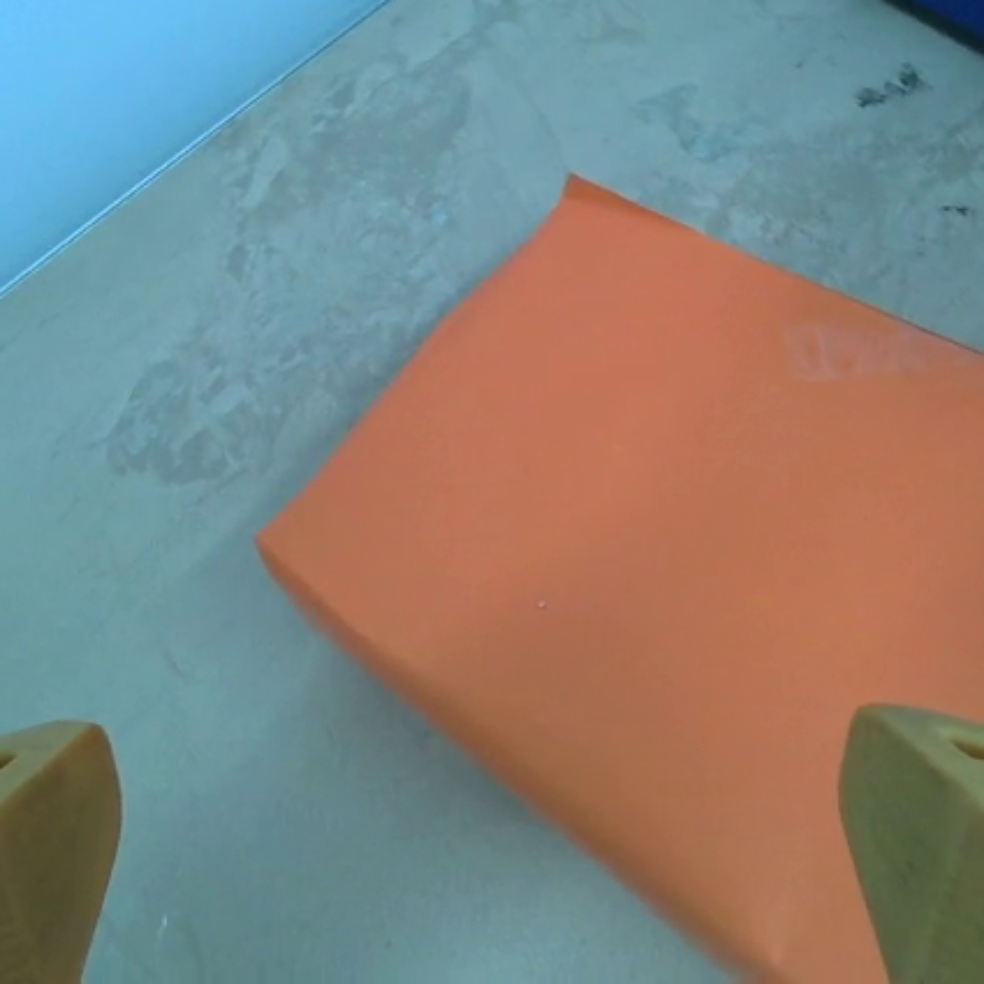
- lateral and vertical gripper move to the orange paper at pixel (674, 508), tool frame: right by 5 centimetres; down by 4 centimetres
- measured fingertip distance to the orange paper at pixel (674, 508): 14 centimetres
